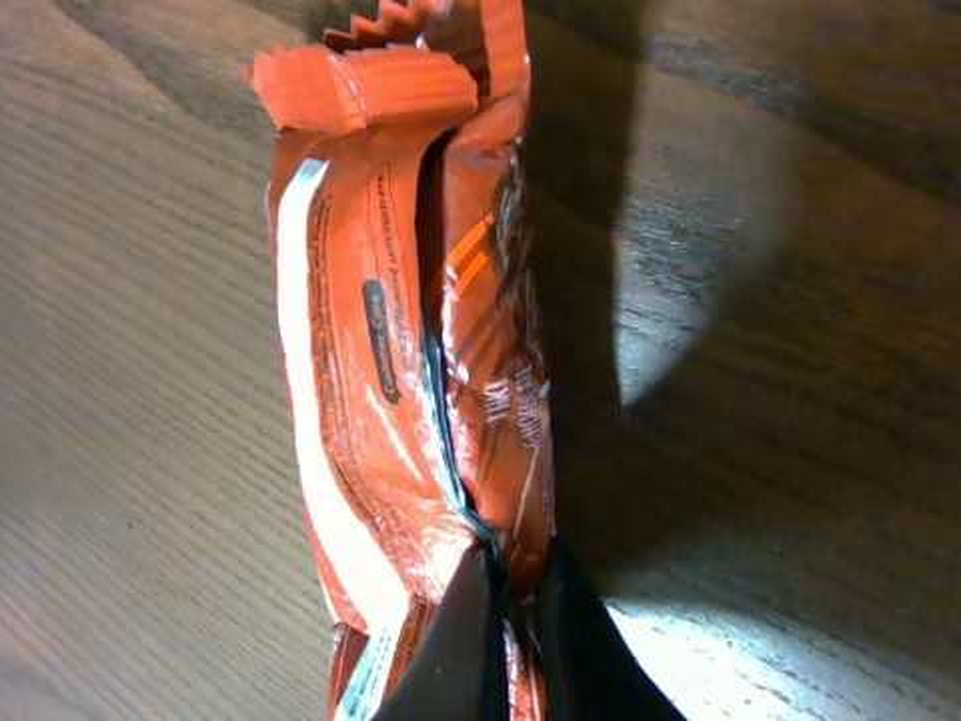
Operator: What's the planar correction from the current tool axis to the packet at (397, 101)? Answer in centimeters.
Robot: 1.3 to the left, 6.7 up
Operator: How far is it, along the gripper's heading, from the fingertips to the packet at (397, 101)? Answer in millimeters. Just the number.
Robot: 12
